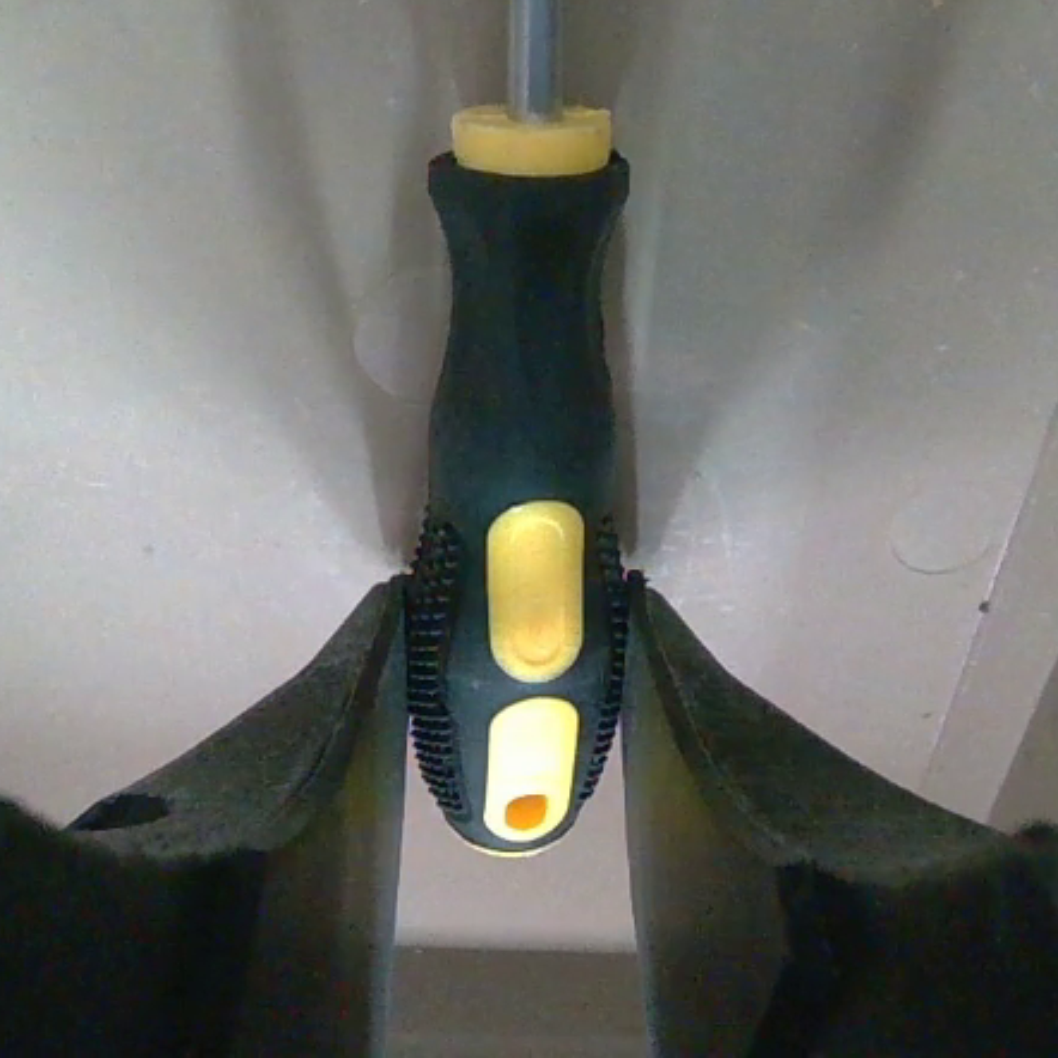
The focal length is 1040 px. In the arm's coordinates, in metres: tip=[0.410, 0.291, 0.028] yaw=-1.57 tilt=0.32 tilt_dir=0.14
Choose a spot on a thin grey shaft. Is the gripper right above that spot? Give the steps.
Thin grey shaft: at (525, 5)
Spot straight below the gripper: (519, 600)
Offset right in the image ~ 0.001 m
Offset up in the image ~ 0.079 m
Image right, in the arm's axes = (cos(yaw), sin(yaw)) = (cos(-1.57), sin(-1.57)) = (0.001, -1.000)
Image up, in the arm's axes = (-sin(yaw), cos(yaw)) = (1.000, 0.001)
Move = offset right * image right + offset up * image up = 0.001 * (0.001, -1.000) + 0.079 * (1.000, 0.001) = (0.079, -0.001) m
Target = tip + move = (0.410, 0.291) + (0.079, -0.001) = (0.489, 0.290) m
Distance to move = sqrt(0.079**2 + (-0.001)**2) = 0.079 m
Lined up (within 0.02 m)? 0.079 >= 0.02, so no
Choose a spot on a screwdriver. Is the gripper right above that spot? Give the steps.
Screwdriver: at (518, 580)
Spot straight below the gripper: (519, 600)
Offset right in the image ~ 0.001 m
Offset up in the image ~ 0.018 m
Image right, in the arm's axes = (cos(yaw), sin(yaw)) = (cos(-1.57), sin(-1.57)) = (0.001, -1.000)
Image up, in the arm's axes = (-sin(yaw), cos(yaw)) = (1.000, 0.001)
Move = offset right * image right + offset up * image up = 0.001 * (0.001, -1.000) + 0.018 * (1.000, 0.001) = (0.018, -0.001) m
Target = tip + move = (0.410, 0.291) + (0.018, -0.001) = (0.428, 0.290) m
Distance to move = sqrt(0.018**2 + (-0.001)**2) = 0.018 m
Lined up (within 0.02 m)? 0.018 < 0.02, so yes
